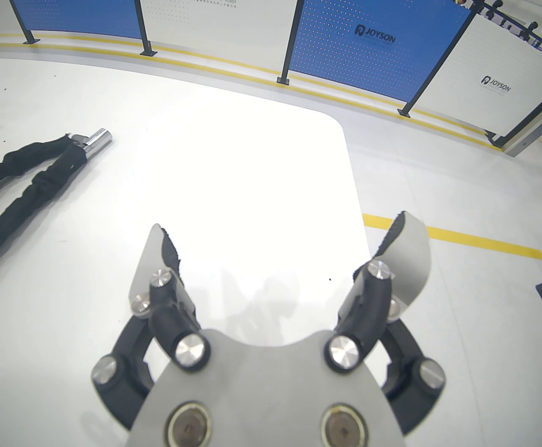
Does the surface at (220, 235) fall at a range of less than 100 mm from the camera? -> nope
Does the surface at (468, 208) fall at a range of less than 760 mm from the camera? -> nope
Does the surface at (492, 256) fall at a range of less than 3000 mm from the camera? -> yep
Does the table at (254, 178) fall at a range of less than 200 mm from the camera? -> nope
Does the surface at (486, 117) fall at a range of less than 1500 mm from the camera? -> nope
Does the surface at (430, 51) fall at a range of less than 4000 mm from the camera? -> yep
